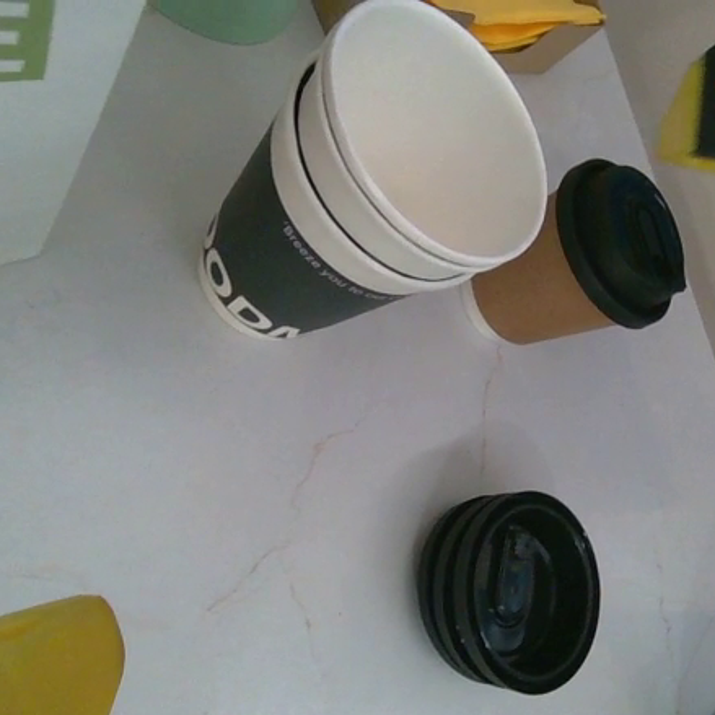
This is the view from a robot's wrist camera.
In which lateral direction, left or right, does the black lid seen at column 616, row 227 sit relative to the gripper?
Looks like right.

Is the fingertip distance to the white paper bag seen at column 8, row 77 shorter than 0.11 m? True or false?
False.

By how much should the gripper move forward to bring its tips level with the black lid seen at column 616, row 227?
The black lid seen at column 616, row 227: 23.4 cm.

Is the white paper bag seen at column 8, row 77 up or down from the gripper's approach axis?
It's up in the gripper's frame.

